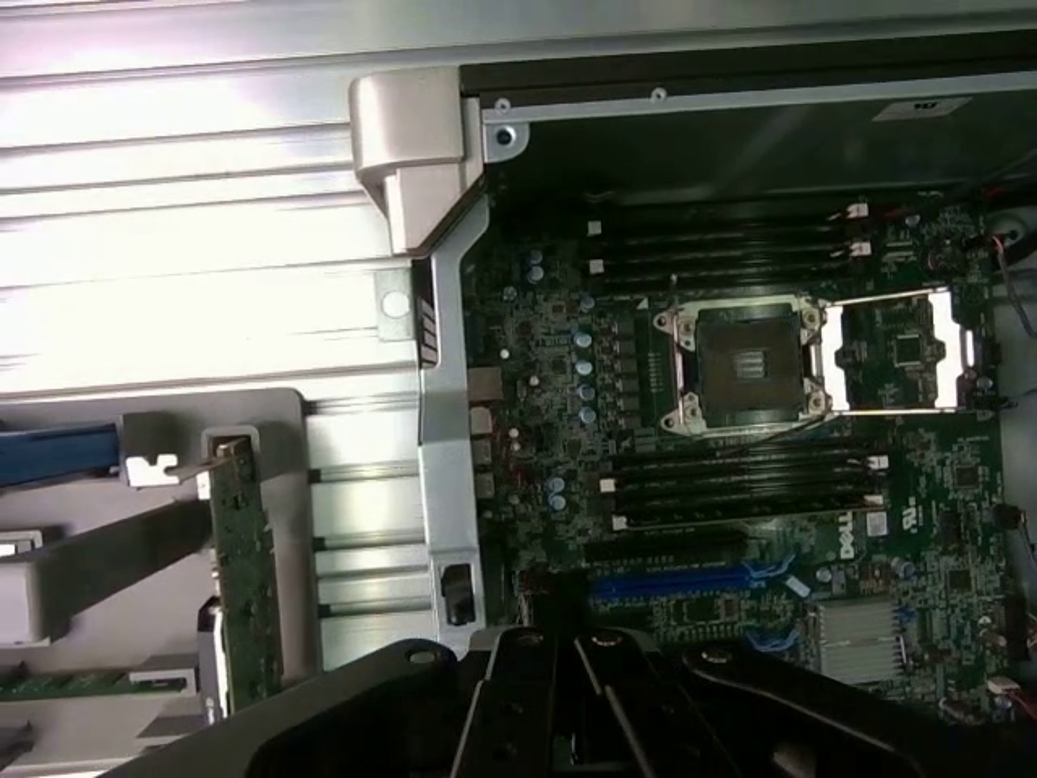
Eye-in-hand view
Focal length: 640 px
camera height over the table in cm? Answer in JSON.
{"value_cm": 36.8}
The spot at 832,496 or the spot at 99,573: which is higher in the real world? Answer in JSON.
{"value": "spot at 99,573"}
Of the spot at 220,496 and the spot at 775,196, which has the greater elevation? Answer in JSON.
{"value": "spot at 220,496"}
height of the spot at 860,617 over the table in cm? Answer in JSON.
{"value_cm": 1.7}
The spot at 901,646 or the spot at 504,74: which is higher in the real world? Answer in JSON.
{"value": "spot at 504,74"}
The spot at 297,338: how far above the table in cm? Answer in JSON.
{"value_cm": 0.0}
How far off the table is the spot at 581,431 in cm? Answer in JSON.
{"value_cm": 1.5}
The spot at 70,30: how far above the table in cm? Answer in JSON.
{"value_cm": 0.0}
